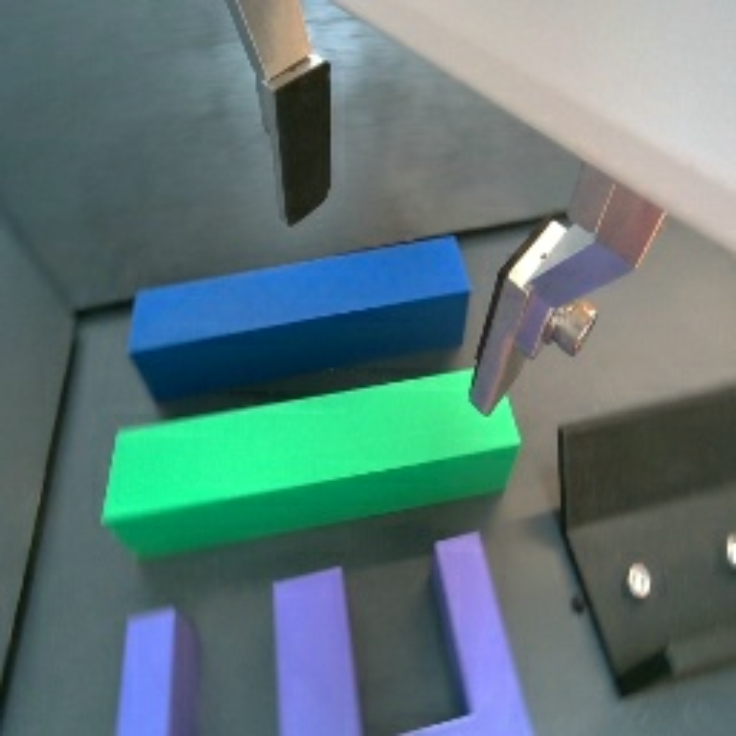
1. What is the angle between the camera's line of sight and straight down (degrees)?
Approximately 38°
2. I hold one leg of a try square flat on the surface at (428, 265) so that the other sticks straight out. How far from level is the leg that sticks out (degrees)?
Approximately 90°
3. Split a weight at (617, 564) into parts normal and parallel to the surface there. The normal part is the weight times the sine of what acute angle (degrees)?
Approximately 89°
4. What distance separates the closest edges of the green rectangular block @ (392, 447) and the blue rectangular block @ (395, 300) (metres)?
Approximately 0.038 metres
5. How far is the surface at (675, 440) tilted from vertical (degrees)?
Approximately 39°
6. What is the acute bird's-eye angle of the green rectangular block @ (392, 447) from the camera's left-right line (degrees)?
Approximately 8°
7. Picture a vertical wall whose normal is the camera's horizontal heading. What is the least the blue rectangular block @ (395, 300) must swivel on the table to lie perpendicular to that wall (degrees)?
Approximately 83°
